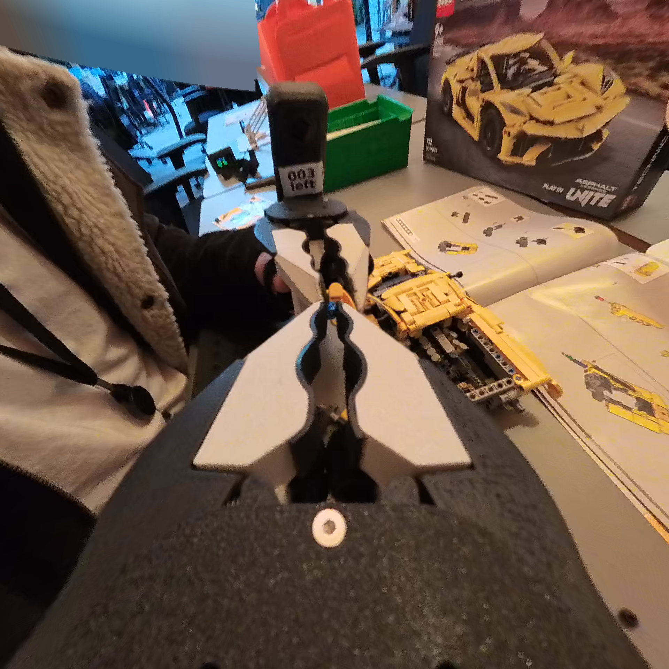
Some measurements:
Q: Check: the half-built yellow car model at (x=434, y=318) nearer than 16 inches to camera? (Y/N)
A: Y
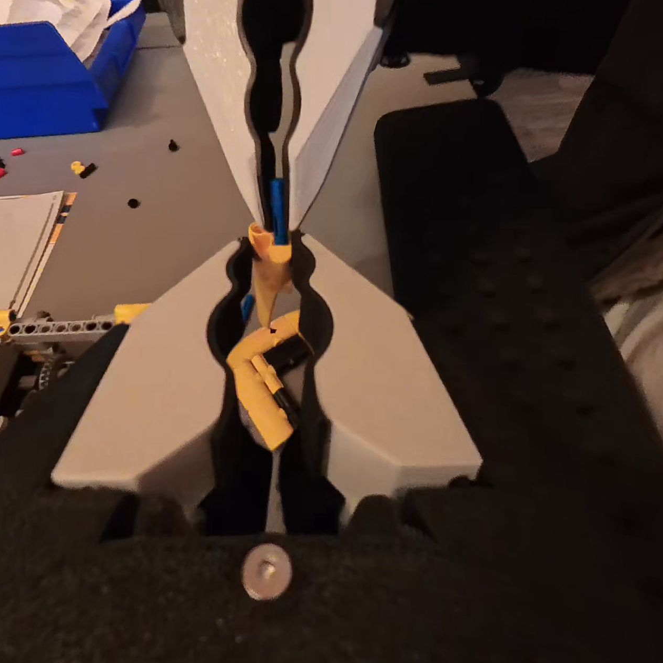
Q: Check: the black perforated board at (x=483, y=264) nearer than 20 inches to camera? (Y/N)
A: Y
